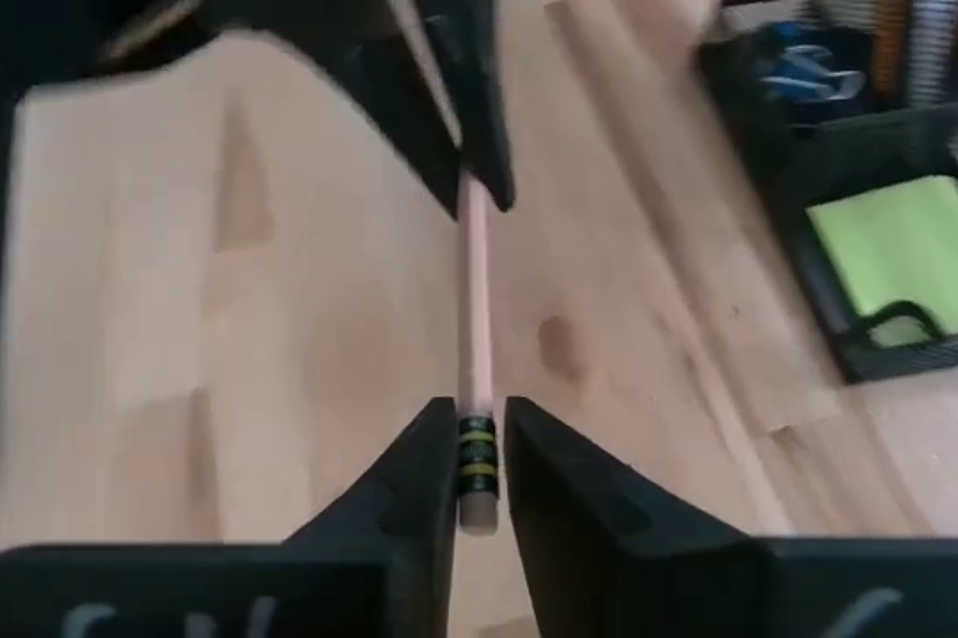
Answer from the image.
left or right of the gripper, the organizer at pixel (818, 162)?
right
Going 30 centimetres along the direction the fingers point: short of the organizer at pixel (818, 162) still?
no
The organizer at pixel (818, 162): how far above or below the gripper axis, as the wrist camera sees it?
up: 3.1 centimetres
